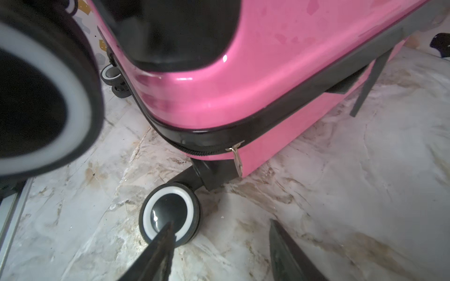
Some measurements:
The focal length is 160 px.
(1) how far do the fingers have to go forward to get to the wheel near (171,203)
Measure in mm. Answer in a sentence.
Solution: For the fingertips to be even with the wheel near (171,203), the arm must advance 42 mm.
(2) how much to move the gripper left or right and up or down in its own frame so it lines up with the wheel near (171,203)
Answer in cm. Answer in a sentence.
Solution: In the gripper's own frame, pointing the fingers straight at the wheel near (171,203) calls for a shift of 4.8 cm to the left and 2.6 cm down.
